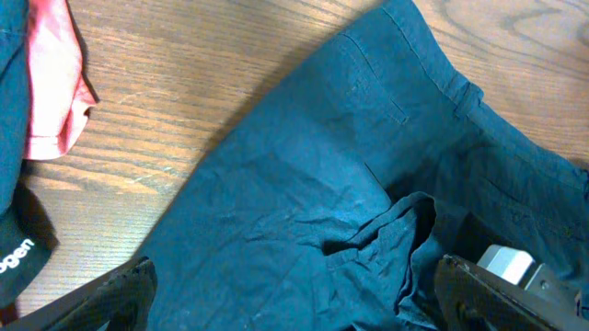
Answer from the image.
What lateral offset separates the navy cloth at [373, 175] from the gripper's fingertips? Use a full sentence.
Seen from the wrist camera, the navy cloth at [373, 175] is offset from the fingertips by 7.7 cm to the right.

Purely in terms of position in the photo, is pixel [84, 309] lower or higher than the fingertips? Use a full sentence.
Pixel [84, 309] is lower in the photo.

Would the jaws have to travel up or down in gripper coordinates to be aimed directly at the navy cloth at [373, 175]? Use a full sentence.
To aim directly at the navy cloth at [373, 175], the end effector must shift, in its own frame, down.

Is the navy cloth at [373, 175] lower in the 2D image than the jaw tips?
No.

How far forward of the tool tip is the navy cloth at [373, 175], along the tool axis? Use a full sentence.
The navy cloth at [373, 175] lies ahead of the gripper tips, along the gripper axis, by 19.5 cm.

